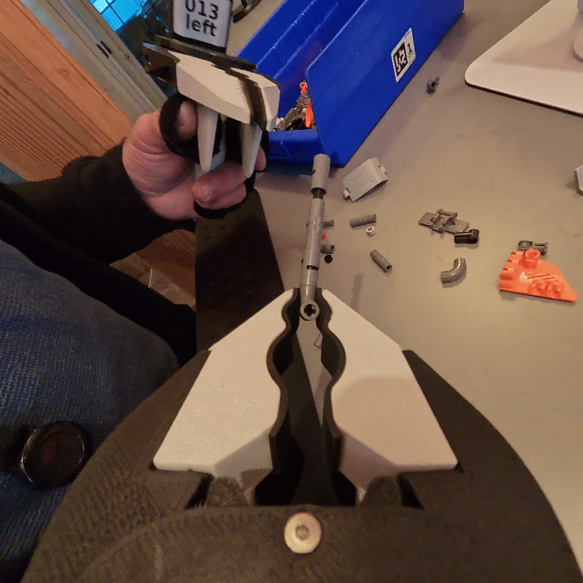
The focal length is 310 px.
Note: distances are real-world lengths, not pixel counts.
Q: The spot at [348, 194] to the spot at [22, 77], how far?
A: 21.5 inches
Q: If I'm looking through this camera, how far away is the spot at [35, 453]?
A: 6.5 inches
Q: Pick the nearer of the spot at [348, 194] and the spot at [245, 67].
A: the spot at [245, 67]
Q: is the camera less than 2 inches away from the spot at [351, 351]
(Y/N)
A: N
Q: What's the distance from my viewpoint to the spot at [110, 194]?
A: 12.8 inches
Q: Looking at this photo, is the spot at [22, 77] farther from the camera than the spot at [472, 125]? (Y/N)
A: Y
